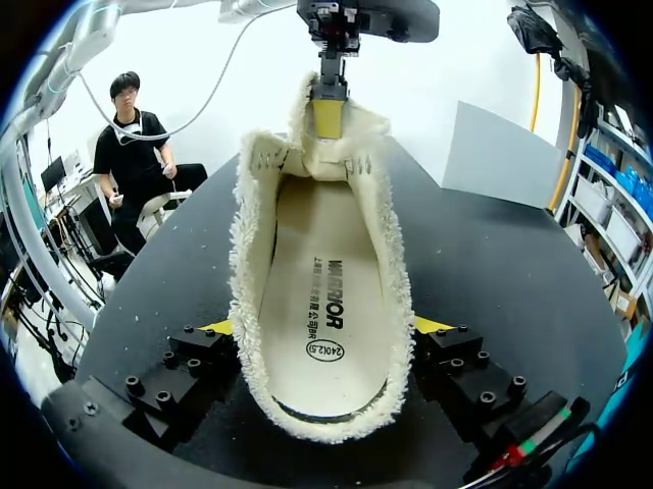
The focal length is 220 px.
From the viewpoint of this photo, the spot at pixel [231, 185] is 11.3 inches away.
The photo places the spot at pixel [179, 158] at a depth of 55.2 inches.
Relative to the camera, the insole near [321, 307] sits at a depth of 4.3 inches.
